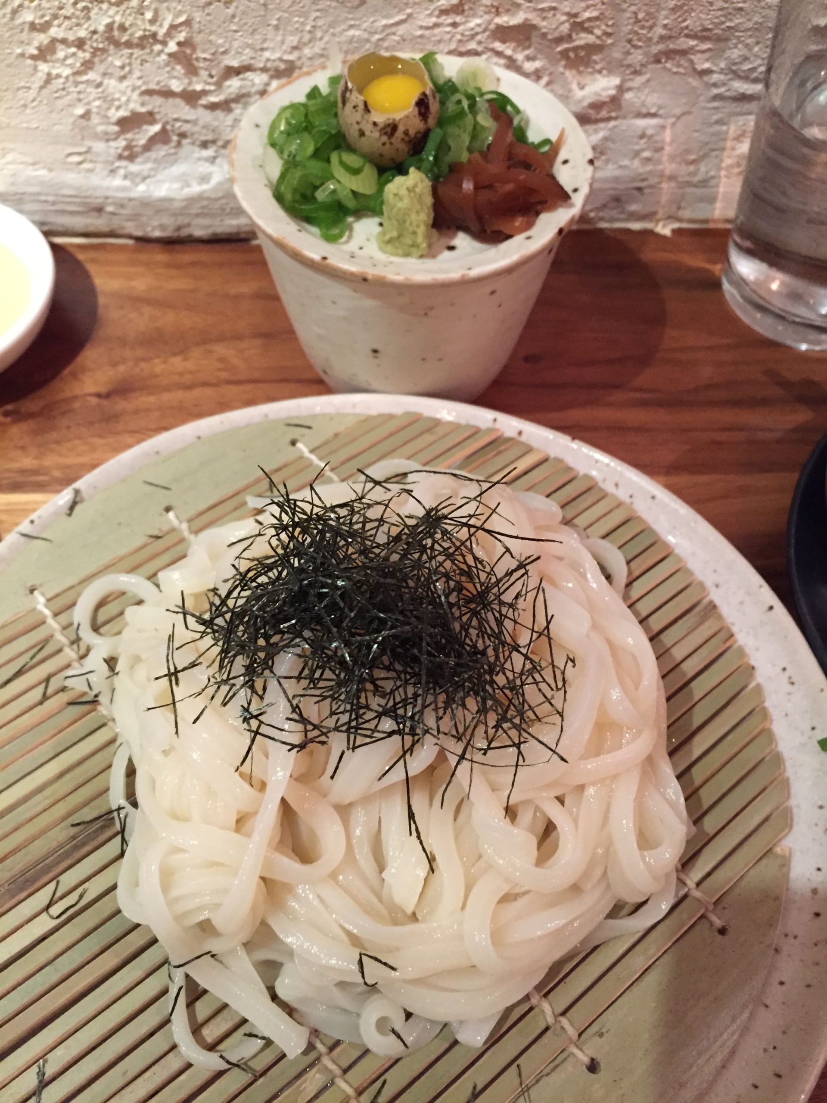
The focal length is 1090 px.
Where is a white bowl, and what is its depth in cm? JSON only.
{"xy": [408, 296], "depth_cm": 30.1}
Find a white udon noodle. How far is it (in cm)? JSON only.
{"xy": [353, 836], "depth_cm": 24.6}
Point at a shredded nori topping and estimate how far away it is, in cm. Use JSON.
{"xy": [386, 627], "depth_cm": 24.2}
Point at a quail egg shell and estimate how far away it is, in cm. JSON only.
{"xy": [386, 107], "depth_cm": 30.8}
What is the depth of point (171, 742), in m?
0.25
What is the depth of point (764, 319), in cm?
38.7
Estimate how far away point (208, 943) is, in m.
0.24
